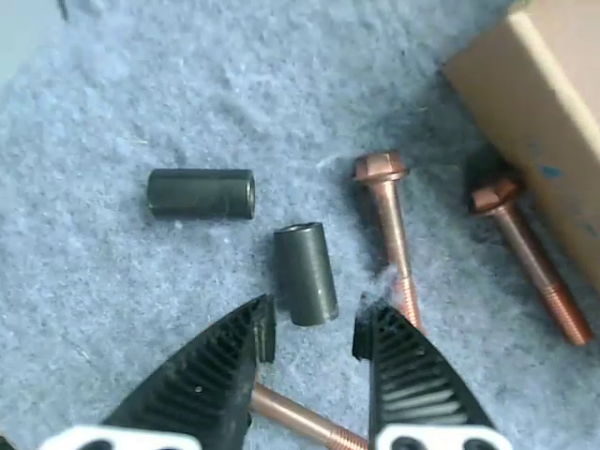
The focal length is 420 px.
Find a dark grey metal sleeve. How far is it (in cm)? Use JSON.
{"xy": [301, 246], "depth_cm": 14.4}
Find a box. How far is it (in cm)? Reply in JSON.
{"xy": [526, 79], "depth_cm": 11.0}
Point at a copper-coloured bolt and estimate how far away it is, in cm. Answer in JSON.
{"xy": [494, 201], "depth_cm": 14.4}
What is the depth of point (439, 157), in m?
0.156
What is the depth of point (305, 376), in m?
0.165
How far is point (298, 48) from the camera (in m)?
0.151
